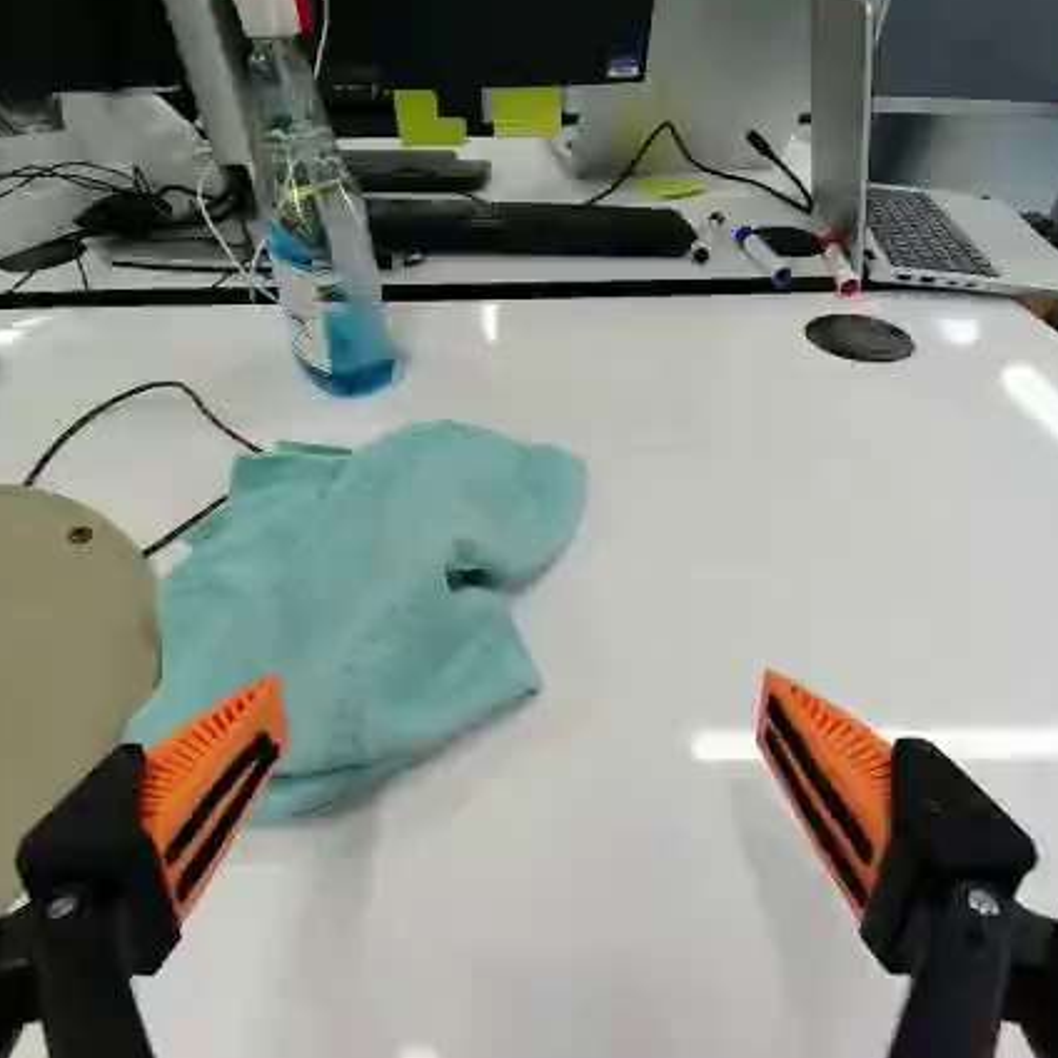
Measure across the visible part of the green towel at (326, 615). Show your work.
True size ≈ 19.0 cm
Endpoints: (164, 576), (535, 666)
Apparent size = √((535 - 164)² + (666 - 576)²) = 382 px
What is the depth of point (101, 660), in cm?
27.0
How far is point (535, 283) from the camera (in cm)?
60.2
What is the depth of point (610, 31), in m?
0.513
